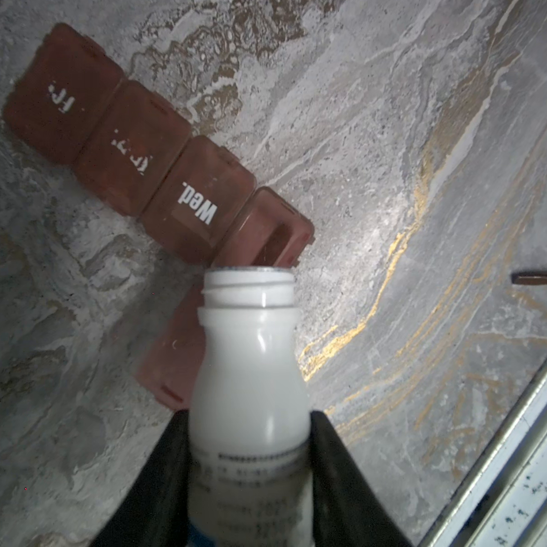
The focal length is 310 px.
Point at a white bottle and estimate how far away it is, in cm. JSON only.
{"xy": [249, 494], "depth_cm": 7.0}
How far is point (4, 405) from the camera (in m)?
0.139
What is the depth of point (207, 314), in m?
0.078
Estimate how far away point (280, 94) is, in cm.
13.2
